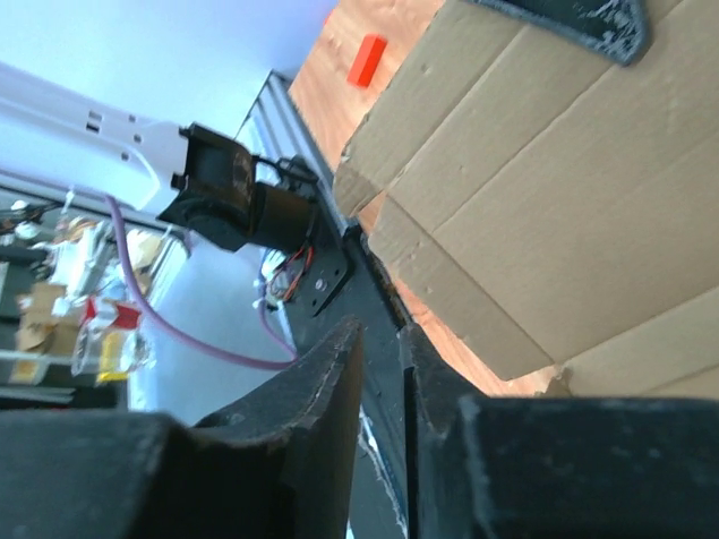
How far should you strafe to line up with the box seen at (628, 227) (millimetres)?
right: 103 mm

How far ahead, along the approach direction, is the box seen at (628, 227) from the gripper fingers (millimetres)?
around 64 mm

